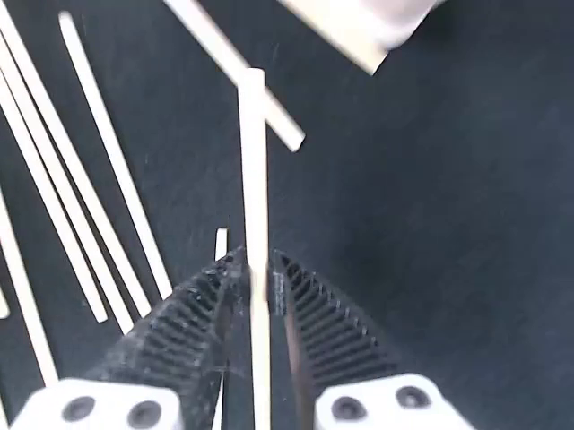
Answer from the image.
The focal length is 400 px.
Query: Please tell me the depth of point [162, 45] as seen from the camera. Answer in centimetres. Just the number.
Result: 19.1
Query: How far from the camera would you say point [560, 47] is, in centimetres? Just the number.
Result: 21.9
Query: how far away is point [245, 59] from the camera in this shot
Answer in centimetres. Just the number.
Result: 19.7
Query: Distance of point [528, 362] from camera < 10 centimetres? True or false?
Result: false
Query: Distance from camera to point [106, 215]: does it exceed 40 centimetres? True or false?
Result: false
